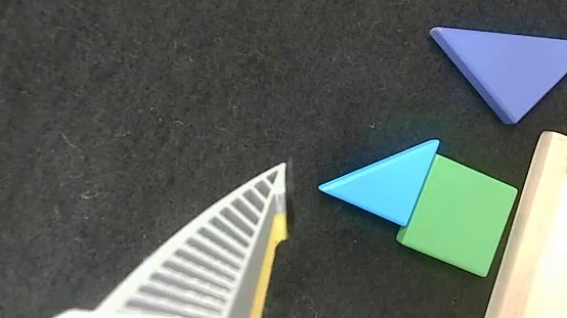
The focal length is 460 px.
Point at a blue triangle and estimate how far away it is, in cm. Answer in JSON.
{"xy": [384, 181], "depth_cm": 16.4}
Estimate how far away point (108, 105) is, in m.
0.159
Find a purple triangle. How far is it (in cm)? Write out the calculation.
Pixel: (513, 65)
Edge pixels: (503, 121), (512, 34)
Size in the image = sqrt((512 - 503)**2 + (121 - 34)**2) = 87 px
Physical size ~ 3.3 cm
Distance from the camera = focal length * physical size / size in the image = 460 * 3.3 / 87 = 17.4 cm
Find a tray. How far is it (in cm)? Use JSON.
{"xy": [523, 244], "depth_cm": 17.6}
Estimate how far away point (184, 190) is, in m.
0.162
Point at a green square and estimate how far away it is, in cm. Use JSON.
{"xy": [460, 215], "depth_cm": 16.7}
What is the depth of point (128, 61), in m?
0.161
